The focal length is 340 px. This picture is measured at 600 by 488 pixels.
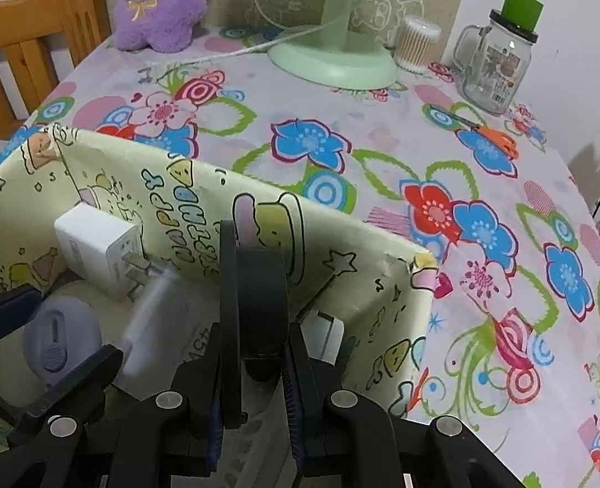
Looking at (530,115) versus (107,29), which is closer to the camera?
(107,29)

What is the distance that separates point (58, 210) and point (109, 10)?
476mm

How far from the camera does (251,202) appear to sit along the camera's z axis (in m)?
0.13

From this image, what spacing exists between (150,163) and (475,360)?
0.733 feet

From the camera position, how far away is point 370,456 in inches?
2.36

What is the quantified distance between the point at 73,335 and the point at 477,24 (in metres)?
0.64

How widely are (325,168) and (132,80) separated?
254 mm

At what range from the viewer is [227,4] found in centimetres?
42.1

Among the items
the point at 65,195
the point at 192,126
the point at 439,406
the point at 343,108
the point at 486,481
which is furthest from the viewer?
the point at 343,108

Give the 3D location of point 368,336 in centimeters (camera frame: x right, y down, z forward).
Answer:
(2.7, 3.6, 13.0)

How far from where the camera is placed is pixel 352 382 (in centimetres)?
11.9

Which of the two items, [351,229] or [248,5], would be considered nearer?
[351,229]

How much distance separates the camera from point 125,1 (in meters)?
0.32

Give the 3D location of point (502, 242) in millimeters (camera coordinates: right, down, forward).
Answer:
(181, -2, 266)

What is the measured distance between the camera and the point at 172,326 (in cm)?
14.5

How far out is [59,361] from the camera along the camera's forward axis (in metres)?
0.10

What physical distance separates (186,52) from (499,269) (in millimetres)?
433

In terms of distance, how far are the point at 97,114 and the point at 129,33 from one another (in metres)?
0.16

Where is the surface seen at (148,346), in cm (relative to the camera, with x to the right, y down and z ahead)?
(-6.5, 4.5, 13.5)

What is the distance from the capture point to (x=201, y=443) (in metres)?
0.07

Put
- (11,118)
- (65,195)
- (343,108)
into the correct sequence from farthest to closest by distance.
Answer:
(11,118), (343,108), (65,195)

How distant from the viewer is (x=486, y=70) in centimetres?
36.8

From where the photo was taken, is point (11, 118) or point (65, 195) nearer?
point (65, 195)
